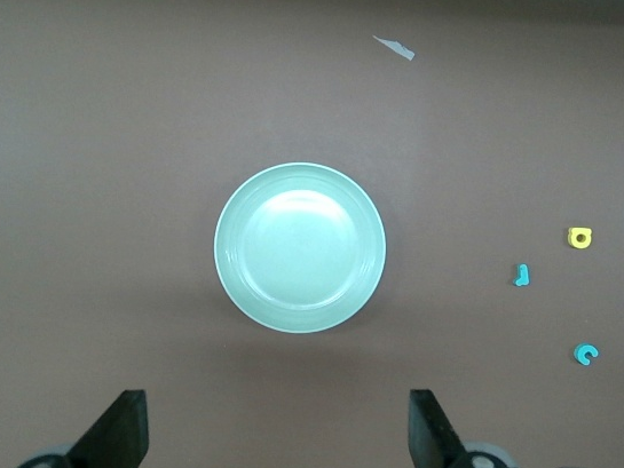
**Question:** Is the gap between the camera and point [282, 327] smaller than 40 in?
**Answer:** Yes

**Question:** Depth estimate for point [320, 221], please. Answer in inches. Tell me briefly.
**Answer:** I'd say 20.8 in.

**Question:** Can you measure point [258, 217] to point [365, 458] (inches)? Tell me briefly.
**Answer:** My estimate is 12.7 in.

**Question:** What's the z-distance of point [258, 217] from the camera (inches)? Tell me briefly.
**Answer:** Depth: 20.7 in.

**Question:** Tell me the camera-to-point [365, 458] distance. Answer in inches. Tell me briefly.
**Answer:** 21.4 in from the camera.

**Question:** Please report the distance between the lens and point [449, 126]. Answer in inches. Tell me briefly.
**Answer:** 21.0 in or so.

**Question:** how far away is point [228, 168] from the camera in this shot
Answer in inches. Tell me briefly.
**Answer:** I'd say 21.0 in.

